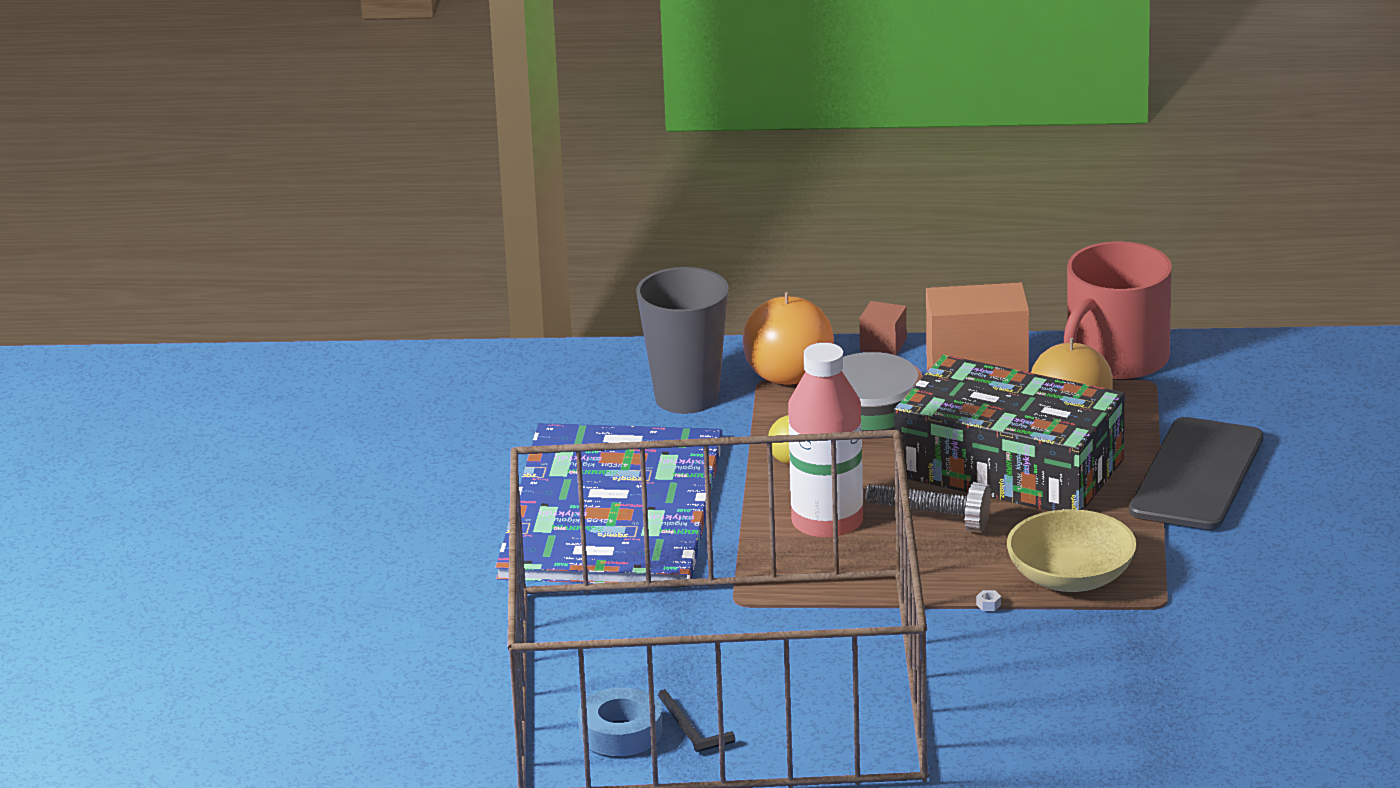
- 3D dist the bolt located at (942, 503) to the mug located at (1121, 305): 28 centimetres
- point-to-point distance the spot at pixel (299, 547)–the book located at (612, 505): 25 centimetres
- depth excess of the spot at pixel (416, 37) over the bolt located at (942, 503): 256 centimetres
